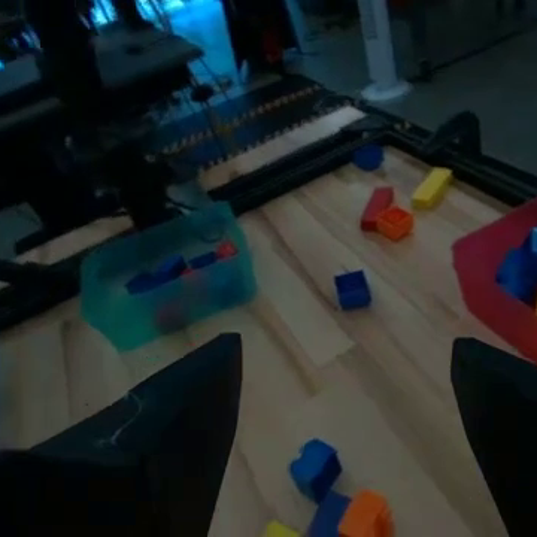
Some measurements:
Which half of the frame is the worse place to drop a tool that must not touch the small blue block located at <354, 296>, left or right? right
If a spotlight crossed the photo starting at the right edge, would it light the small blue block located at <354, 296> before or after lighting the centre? before
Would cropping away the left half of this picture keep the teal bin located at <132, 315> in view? no
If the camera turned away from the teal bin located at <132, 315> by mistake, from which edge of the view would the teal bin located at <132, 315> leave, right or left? left
